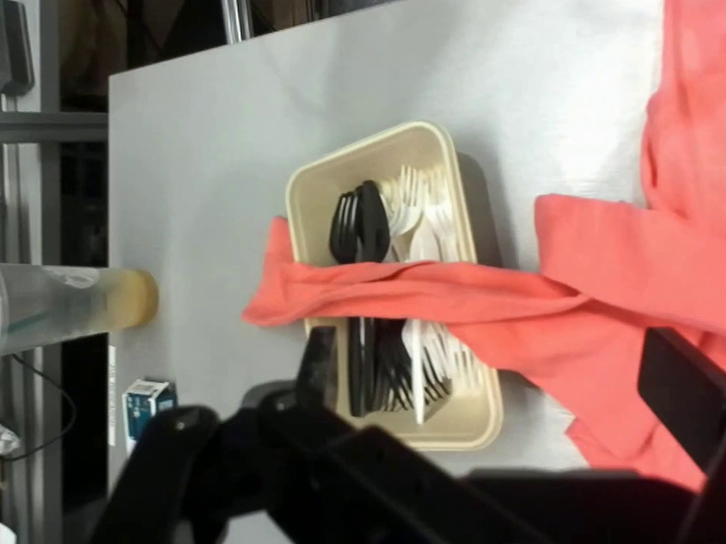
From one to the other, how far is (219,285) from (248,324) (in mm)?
57

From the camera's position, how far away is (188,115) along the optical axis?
59.6cm

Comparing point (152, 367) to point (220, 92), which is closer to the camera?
point (220, 92)

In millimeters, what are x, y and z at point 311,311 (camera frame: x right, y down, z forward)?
(-39, 30, 429)

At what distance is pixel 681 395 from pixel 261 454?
0.331ft

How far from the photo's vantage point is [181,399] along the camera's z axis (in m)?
0.628

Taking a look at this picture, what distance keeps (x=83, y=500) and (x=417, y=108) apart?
2.796 ft

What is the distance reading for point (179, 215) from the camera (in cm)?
61.4

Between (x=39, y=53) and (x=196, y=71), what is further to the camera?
(x=39, y=53)

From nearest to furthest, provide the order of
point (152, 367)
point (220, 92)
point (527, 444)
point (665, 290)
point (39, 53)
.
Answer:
point (665, 290) < point (527, 444) < point (220, 92) < point (152, 367) < point (39, 53)

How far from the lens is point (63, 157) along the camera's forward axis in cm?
82.4

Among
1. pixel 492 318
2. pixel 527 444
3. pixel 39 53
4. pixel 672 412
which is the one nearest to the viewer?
pixel 672 412

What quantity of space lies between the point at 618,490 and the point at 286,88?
481mm

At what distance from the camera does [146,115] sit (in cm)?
64.0

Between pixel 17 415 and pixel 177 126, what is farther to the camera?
pixel 17 415

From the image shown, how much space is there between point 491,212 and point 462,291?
79 millimetres

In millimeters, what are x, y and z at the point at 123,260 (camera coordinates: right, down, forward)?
(-287, -14, 683)

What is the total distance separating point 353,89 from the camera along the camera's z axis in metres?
0.468

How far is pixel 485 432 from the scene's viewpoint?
0.356m

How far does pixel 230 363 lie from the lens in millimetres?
576

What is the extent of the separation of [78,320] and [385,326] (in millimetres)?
332

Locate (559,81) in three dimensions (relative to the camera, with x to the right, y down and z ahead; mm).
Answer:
(130, -126, 368)

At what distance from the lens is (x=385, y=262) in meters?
0.429
